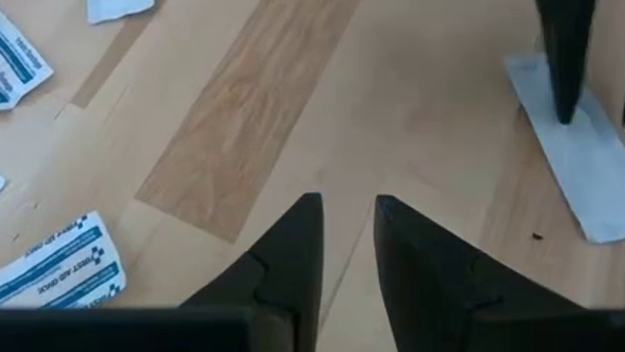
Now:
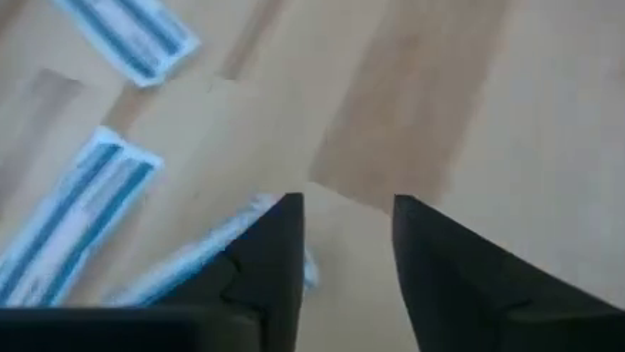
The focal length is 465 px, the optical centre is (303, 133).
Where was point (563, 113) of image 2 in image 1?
[359, 146]
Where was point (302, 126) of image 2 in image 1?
[136, 151]
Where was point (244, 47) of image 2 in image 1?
[94, 78]
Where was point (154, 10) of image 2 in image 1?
[14, 39]
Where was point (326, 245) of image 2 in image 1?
[142, 259]
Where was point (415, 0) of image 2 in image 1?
[252, 43]
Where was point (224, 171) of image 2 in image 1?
[59, 191]
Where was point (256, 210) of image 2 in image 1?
[84, 226]
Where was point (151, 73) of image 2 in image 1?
[4, 98]
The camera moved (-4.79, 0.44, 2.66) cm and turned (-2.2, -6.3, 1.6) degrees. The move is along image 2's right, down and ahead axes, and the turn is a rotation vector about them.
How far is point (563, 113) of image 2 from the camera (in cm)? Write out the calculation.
Same point in image 1: (359, 146)
Lens distortion: small
Corrected for the turn = (359, 146) rotated by (2.2, 6.3, -1.6) degrees = (412, 126)
Shift in x = 412 - 563 = -151 px
Pixels from centre = 412 - 303 = 109 px
Depth = (focal length * move right - pixels from centre * move ahead) / shift = (465 * (-4.79) - 109 * 2.66) / (-151) = (-2227.35 - 289.94) / (-151) = -2517.29 / (-151) = 16.7 cm
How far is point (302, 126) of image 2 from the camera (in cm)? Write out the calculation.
Same point in image 1: (136, 151)
Lens distortion: small
Corrected for the turn = (136, 151) rotated by (2.2, 6.3, -1.6) degrees = (192, 137)
Shift in x = 192 - 302 = -110 px
Pixels from centre = 192 - 303 = -111 px
Depth = (focal length * move right - pixels from centre * move ahead) / shift = (465 * (-4.79) - (-111) * 2.66) / (-110) = (-2227.35 - (-295.26)) / (-110) = -1932.09 / (-110) = 17.6 cm
